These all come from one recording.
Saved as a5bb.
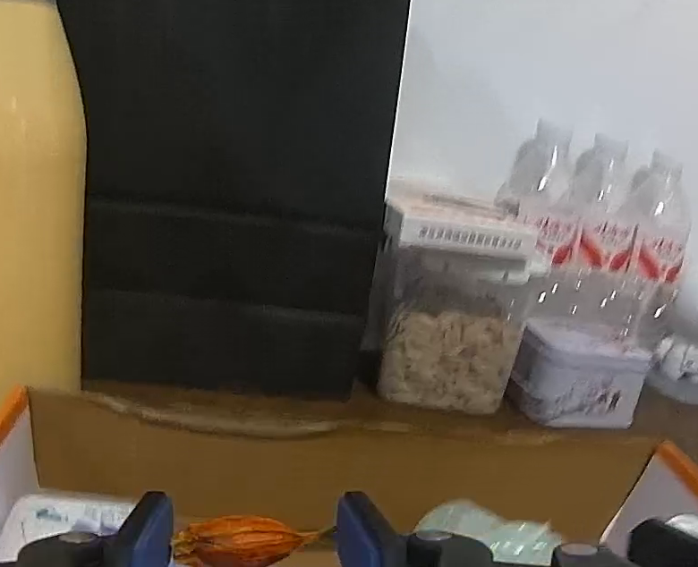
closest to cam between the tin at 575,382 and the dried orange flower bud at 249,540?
the dried orange flower bud

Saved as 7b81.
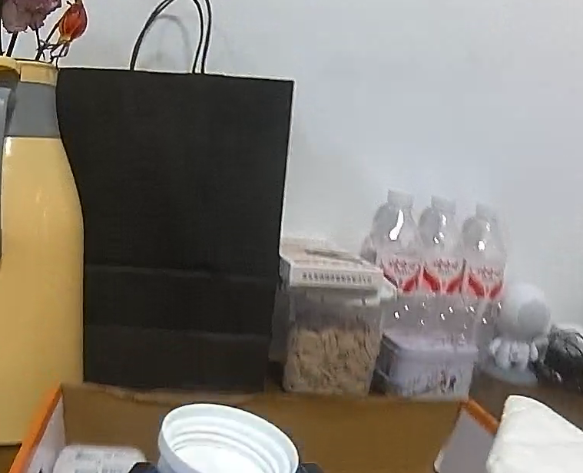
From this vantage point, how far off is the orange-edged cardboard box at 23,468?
26.3 centimeters

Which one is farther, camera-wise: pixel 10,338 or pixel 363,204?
pixel 363,204

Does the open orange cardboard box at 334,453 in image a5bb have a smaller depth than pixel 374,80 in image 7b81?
yes

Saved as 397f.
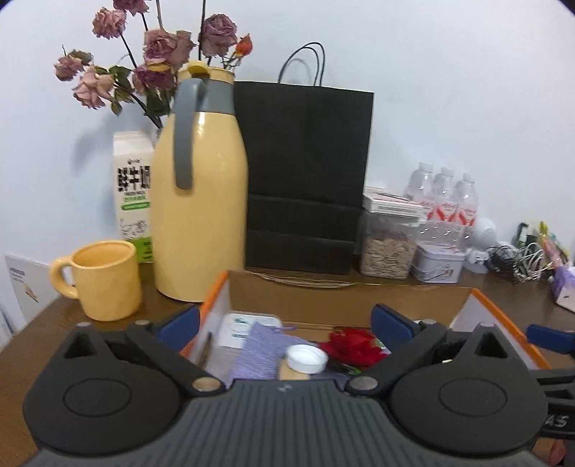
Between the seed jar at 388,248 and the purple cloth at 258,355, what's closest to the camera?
the purple cloth

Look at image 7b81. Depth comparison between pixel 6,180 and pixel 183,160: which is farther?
pixel 183,160

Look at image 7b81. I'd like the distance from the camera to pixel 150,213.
55.7 centimeters

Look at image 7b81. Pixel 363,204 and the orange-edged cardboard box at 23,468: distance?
53.5 centimeters

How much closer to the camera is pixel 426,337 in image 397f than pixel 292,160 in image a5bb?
35.7 centimeters

